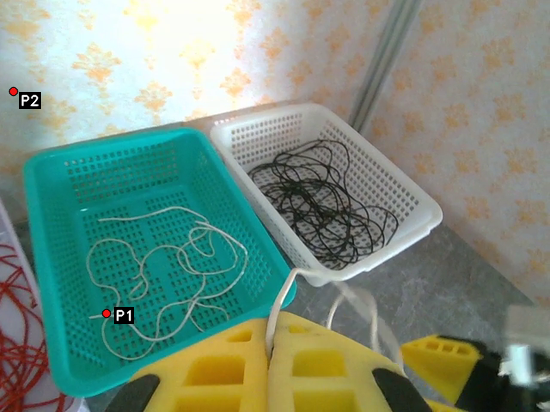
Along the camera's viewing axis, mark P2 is 42 cm out.
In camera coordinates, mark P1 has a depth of 44 cm.
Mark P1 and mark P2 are 30 cm apart.
